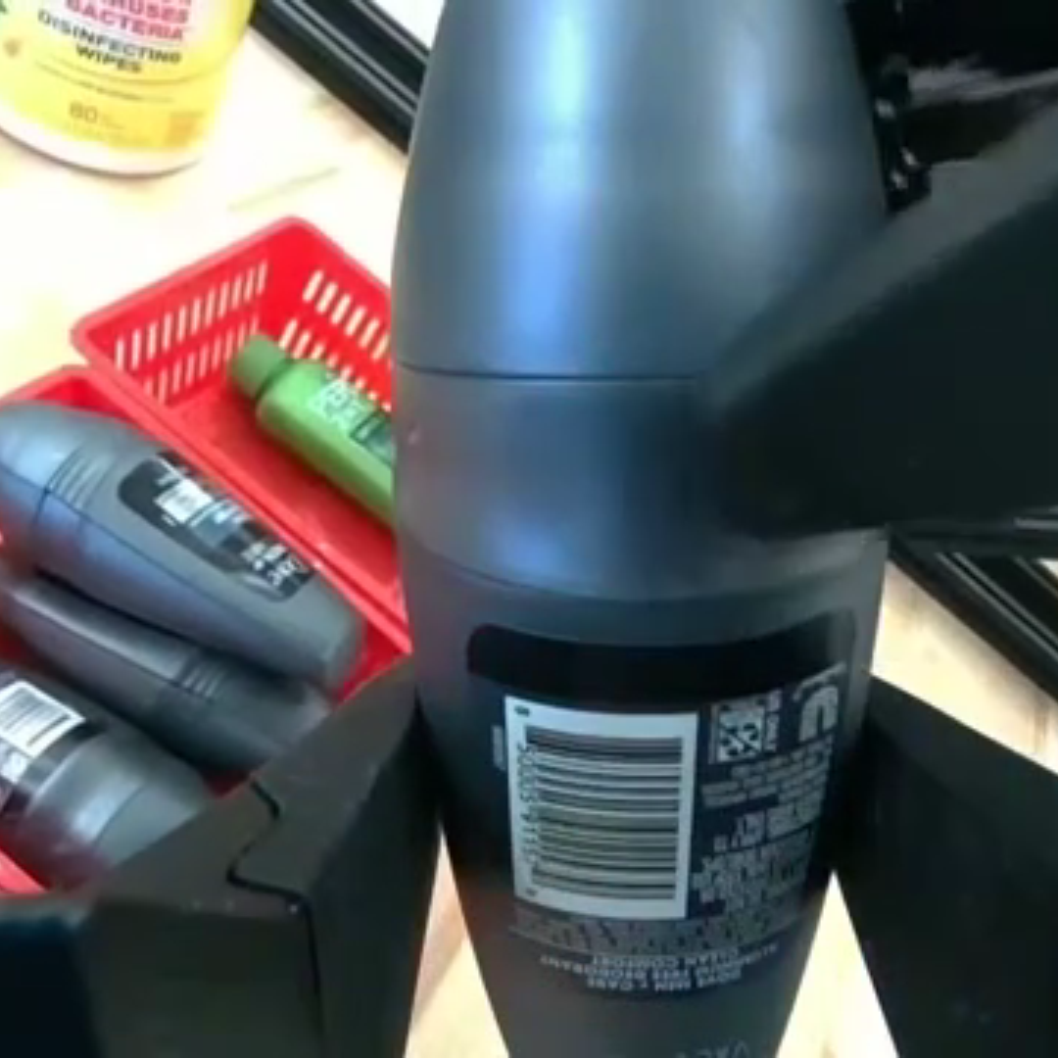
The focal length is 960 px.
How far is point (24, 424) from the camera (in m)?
0.254
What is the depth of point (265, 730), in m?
0.257
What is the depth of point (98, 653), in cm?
25.1
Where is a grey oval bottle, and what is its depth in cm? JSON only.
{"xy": [645, 157], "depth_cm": 6.4}
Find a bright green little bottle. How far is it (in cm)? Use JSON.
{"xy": [318, 412], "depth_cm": 36.7}
